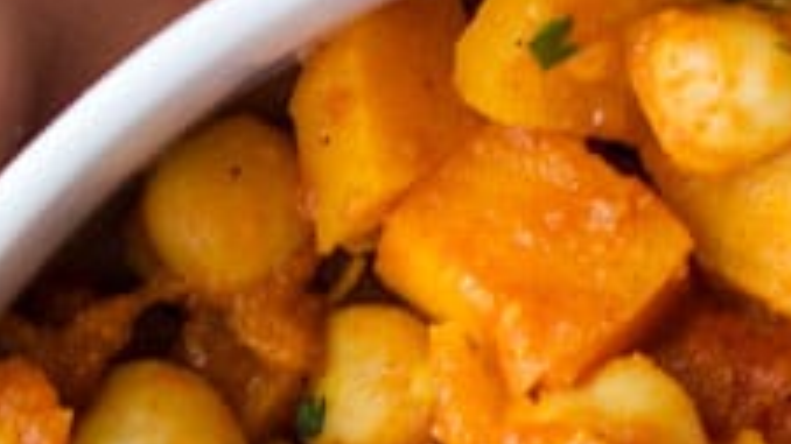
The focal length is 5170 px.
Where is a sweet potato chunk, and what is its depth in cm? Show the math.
Location: (537, 253)
Opposite edges: (390, 218), (680, 288)
Span in pixels = √((680 - 390)² + (288 - 218)²) = 298 px
Actual span ≈ 1.9 cm
Distance = focal length · actual span / span in pixels = 5170 · 1.9 / 298 = 33.0 cm
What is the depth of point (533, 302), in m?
0.339
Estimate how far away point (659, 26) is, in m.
0.333
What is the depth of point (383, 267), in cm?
34.5
